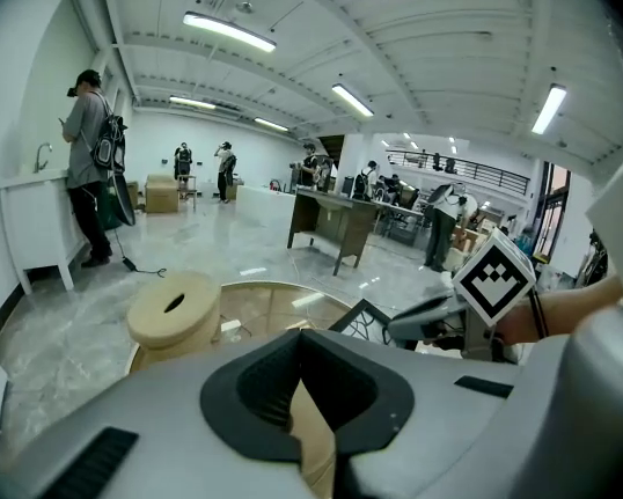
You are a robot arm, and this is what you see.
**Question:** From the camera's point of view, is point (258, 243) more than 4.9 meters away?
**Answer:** no

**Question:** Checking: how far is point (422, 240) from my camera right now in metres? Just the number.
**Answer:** 4.07

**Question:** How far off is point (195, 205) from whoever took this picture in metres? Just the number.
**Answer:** 3.12

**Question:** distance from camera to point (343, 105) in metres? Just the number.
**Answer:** 3.40

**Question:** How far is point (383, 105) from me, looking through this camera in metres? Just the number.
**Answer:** 2.96

